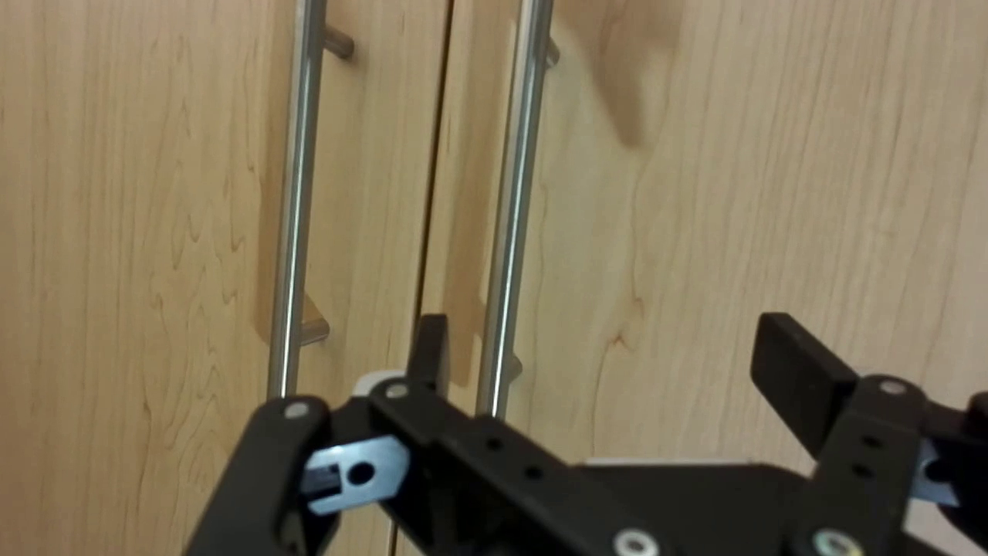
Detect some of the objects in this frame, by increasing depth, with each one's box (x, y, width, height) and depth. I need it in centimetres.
- light wooden cabinet: [423, 0, 565, 470]; 21.7 cm
- light wooden cabinet: [0, 0, 448, 555]; 28.5 cm

